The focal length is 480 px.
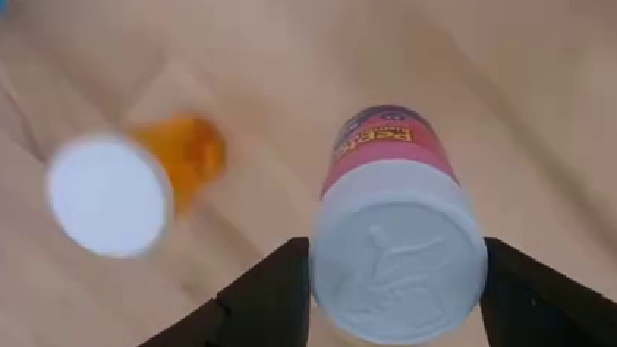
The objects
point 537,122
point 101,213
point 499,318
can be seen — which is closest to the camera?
point 499,318

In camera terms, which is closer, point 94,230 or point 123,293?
point 94,230

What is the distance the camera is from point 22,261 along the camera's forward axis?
0.272 m

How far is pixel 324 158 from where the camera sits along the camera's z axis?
219 mm

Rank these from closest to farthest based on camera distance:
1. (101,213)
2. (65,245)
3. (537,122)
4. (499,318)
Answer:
(499,318) < (101,213) < (537,122) < (65,245)

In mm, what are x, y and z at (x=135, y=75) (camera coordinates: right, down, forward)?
(-79, -45, 227)

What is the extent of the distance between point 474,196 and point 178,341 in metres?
0.174

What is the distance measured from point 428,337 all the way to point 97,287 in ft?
0.726

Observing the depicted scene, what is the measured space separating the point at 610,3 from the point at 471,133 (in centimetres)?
7.4

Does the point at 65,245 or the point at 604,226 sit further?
the point at 65,245

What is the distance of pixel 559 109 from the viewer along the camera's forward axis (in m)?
0.191

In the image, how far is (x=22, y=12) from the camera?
0.229 m

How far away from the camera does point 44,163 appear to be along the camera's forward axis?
0.823 ft

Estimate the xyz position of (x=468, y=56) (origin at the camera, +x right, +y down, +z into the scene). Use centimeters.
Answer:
(6.7, -4.9, 19.3)

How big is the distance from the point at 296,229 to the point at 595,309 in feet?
0.568

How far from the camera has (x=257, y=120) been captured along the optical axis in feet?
0.724

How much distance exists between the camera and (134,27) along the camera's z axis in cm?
22.0

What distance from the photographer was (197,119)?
0.732ft

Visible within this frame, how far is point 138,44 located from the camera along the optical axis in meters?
0.222

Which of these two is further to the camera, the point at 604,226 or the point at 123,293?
the point at 123,293

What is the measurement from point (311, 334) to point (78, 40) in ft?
0.597

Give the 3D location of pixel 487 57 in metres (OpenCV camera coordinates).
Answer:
(0.075, -0.048, 0.191)
